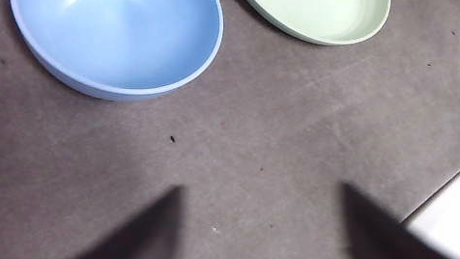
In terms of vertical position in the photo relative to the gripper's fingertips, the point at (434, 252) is further down.
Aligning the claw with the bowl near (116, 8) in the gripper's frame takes 11.4 cm to the left and 1.2 cm up.
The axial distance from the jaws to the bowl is 23.5 cm.
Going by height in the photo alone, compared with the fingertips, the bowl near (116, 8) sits higher.
